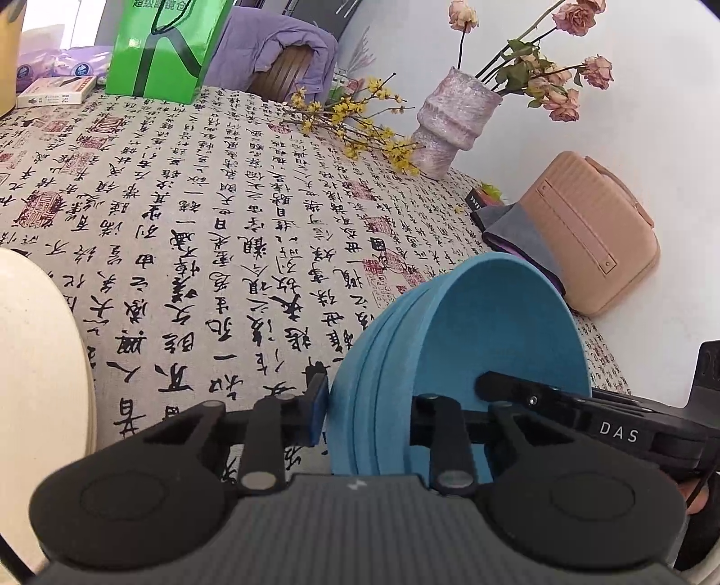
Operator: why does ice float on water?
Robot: ice is less dense than liquid water, so it floats.
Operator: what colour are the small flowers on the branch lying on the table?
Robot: yellow
Operator: What distance separates pixel x=153, y=227 from the pink-grey vase near x=455, y=122? Give it in m.
Robot: 0.565
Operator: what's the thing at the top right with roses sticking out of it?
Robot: a vase
Operator: Please tell me whether the pink-grey vase near x=455, y=122 or pixel x=245, y=326 is farther from the camera.
Robot: pink-grey vase near x=455, y=122
Operator: How far does the tan case near x=590, y=234 lie from the point of view of this shot? Give it in m.
Robot: 0.519
Operator: Say how far the tan case near x=590, y=234 is from pixel x=599, y=285. Give it in m.
Robot: 0.100
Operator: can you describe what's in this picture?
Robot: a black gripper is holding a blue bowl over a table covered in a cloth printed with chinese-style characters, with flowers, a pinkish case and a green bag further back.
